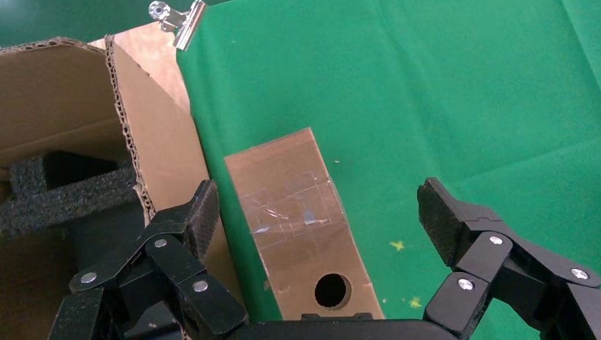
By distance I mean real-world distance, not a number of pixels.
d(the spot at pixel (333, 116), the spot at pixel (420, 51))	16.0 cm
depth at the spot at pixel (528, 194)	45.0 cm
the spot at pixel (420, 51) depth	45.7 cm
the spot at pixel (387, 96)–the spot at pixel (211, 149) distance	26.1 cm
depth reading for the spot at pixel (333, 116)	44.9 cm
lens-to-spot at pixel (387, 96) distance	45.3 cm
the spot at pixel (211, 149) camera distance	43.6 cm
